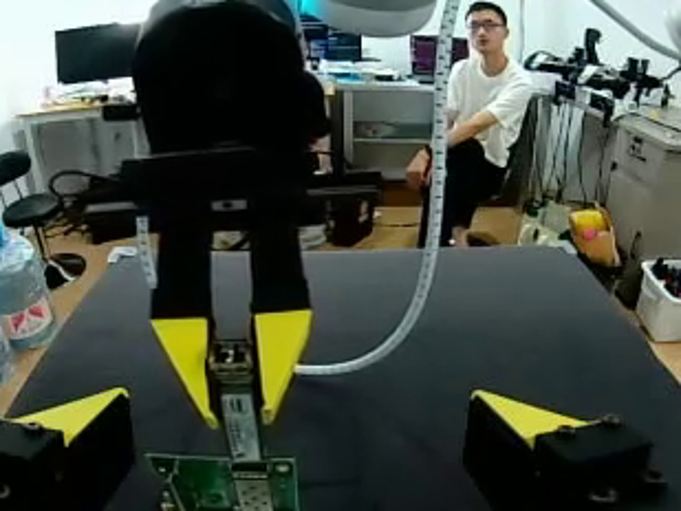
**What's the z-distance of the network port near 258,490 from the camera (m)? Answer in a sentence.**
Measured from the camera, the network port near 258,490 is 0.19 m away.

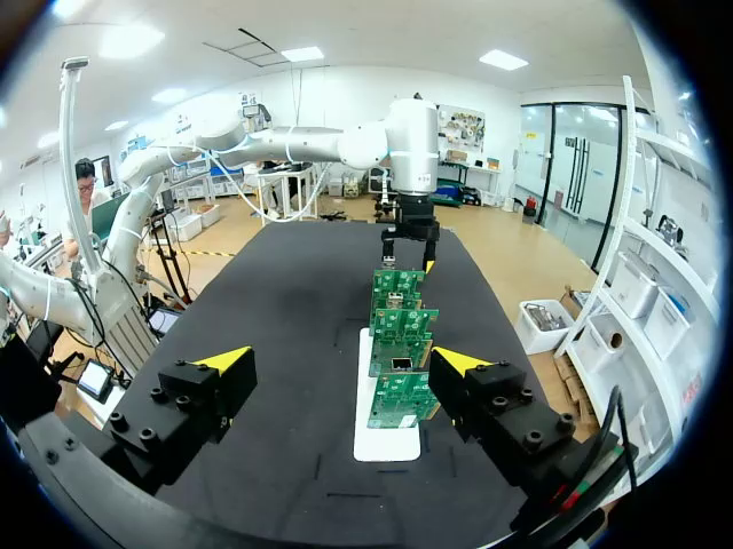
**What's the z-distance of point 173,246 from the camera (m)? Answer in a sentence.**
Measured from the camera, point 173,246 is 2.41 m away.

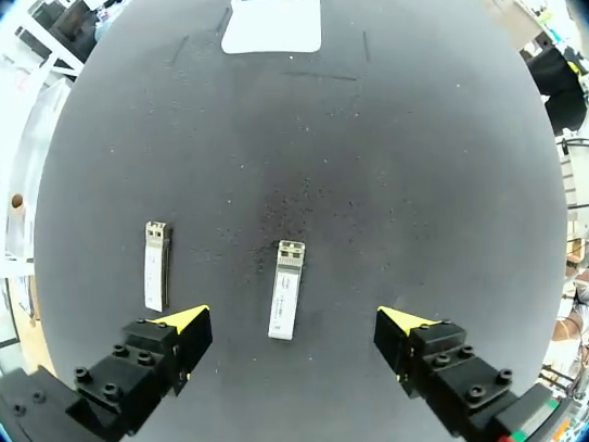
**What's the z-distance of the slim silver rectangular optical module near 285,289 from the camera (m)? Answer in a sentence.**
Measured from the camera, the slim silver rectangular optical module near 285,289 is 0.12 m away.

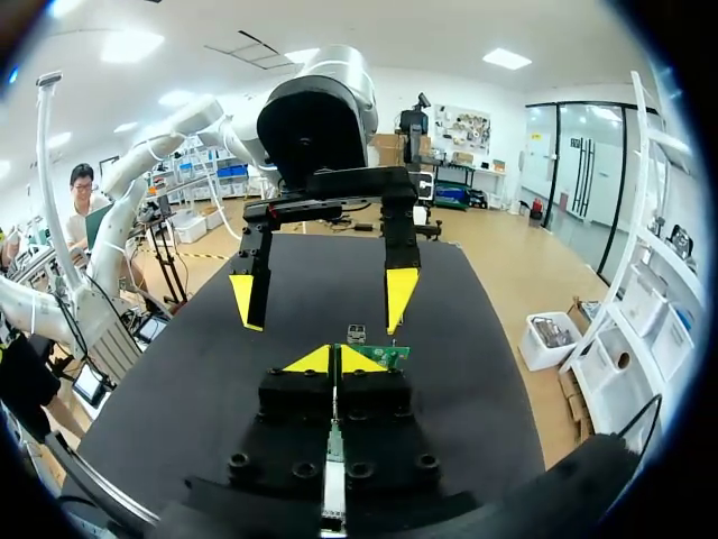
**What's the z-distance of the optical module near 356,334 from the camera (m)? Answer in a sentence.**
Measured from the camera, the optical module near 356,334 is 0.19 m away.

